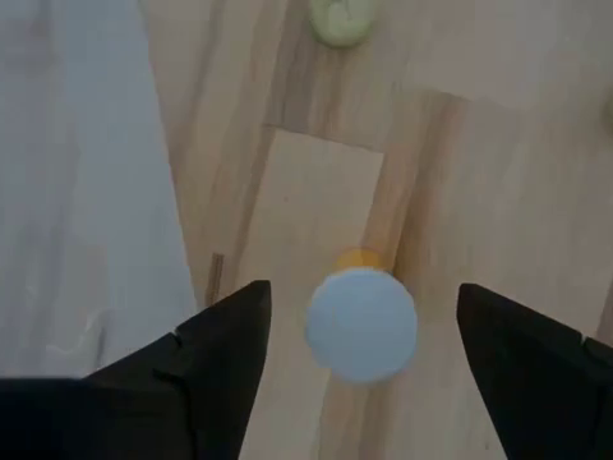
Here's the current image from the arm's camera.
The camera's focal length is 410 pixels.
The white cap has a depth from the camera of 10 cm.
